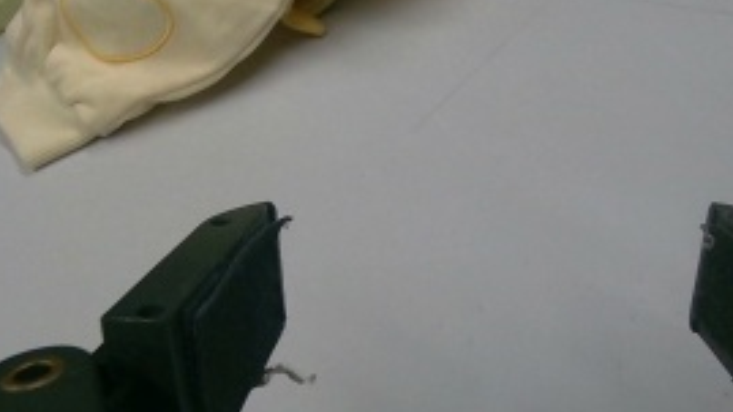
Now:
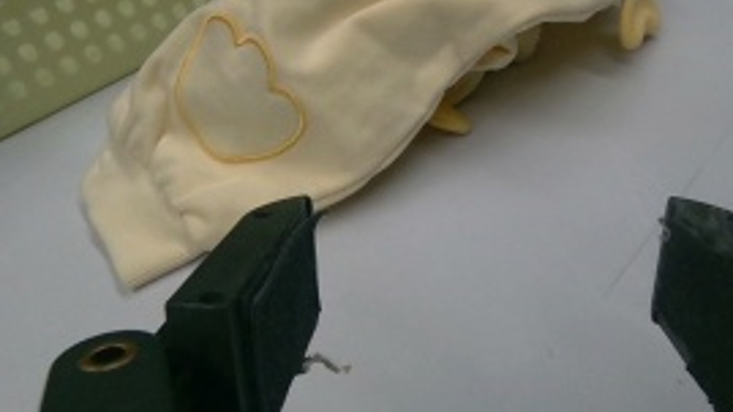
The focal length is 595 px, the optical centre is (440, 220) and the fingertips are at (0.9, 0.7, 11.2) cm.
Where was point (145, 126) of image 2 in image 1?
[37, 37]
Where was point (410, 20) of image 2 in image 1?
out of view
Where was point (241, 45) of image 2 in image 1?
out of view
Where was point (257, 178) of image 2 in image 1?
[137, 72]
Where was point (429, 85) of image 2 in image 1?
out of view
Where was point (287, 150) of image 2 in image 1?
[161, 48]
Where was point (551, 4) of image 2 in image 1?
out of view
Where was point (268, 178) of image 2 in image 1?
[147, 71]
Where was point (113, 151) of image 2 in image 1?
[12, 65]
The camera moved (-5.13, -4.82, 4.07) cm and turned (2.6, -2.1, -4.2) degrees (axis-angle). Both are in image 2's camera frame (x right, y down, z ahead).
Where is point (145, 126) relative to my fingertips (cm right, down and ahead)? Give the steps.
Same point in image 1: (37, 37)
Lens distortion: small
With the camera's turn undone = (37, 37) rotated by (-2.6, 2.1, 4.2) degrees = (86, 43)
Parallax in y = 43 - 126 = -83 px
Pixels from centre = 43 - 220 = -177 px
Depth = (focal length * move down - pixels from centre * move ahead) / parallax = (595 * (-4.82) - (-177) * 4.07) / (-83) = (-2867.9 - (-720.39)) / (-83) = -2147.51 / (-83) = 25.9 cm
Right of the camera = (x - centre x) * depth / focal length = (145 - 440) * 25.9 / 595 = -12.8 cm
Down from the camera = (y - centre y) * depth / focal length = (126 - 220) * 25.9 / 595 = -4.1 cm
From the fingertips = (right, down, depth) - fingertips = (-12.8, -4.1, 25.9) - (0.9, 0.7, 11.2) = (-13.7, -4.8, 14.7) cm
Is that point where the fingertips would close? no
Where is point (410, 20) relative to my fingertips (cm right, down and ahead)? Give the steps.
Same point in image 1: out of view, so can't triangulate
Depth ≈ 24.9 cm
Right of the camera = (x - centre x) * depth / focal length = (410 - 440) * 24.9 / 595 = -1.3 cm
Down from the camera = (y - centre y) * depth / focal length = (20 - 220) * 24.9 / 595 = -8.4 cm
From the fingertips = (right, down, depth) - fingertips = (-1.3, -8.4, 24.9) - (0.9, 0.7, 11.2) = (-2.2, -9.1, 13.7) cm
Is that point where the fingertips would close? no
